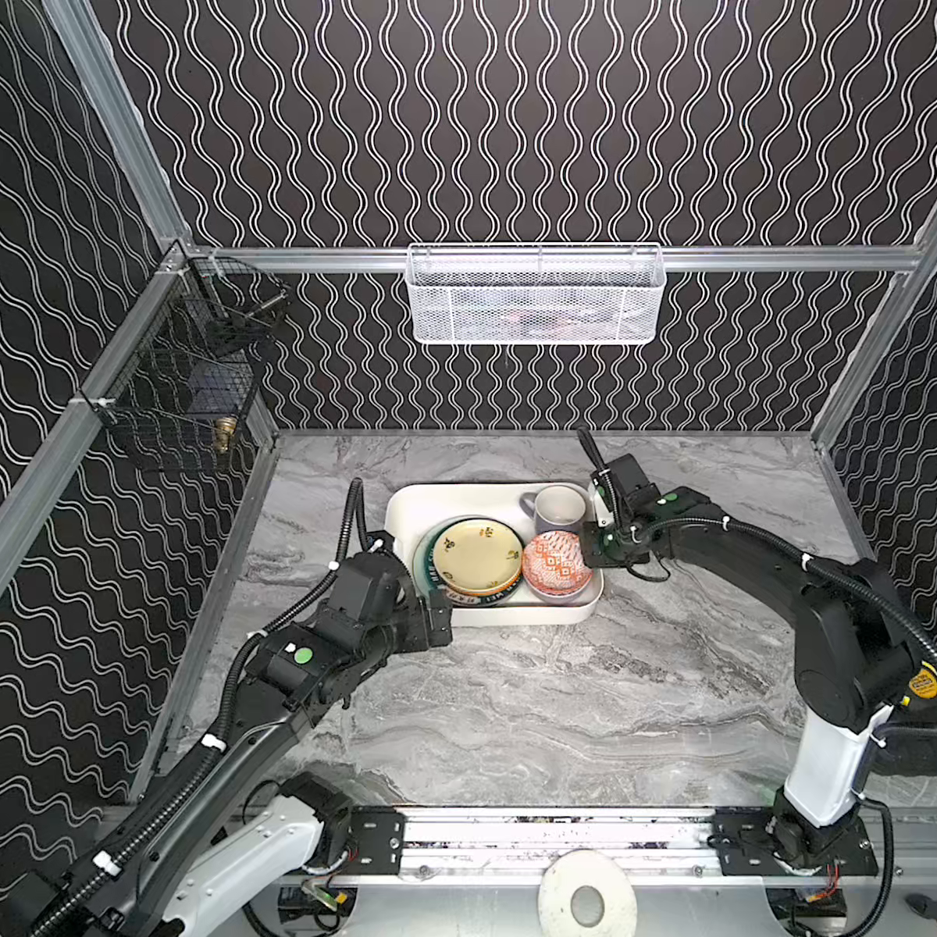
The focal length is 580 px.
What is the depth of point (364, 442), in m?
1.215
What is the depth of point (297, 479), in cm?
115.8
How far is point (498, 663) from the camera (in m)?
0.919
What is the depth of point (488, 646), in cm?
93.2
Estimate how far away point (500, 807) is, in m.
0.791
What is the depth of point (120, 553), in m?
0.806
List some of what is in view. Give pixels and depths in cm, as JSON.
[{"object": "white tape roll", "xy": [564, 872], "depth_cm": 73.4}, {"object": "black wire basket", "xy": [179, 397], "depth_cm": 95.6}]
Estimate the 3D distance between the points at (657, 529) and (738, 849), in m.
0.444
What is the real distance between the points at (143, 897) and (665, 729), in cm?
66.3
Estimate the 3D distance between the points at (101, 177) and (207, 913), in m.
0.884
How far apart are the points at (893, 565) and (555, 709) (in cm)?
66.4
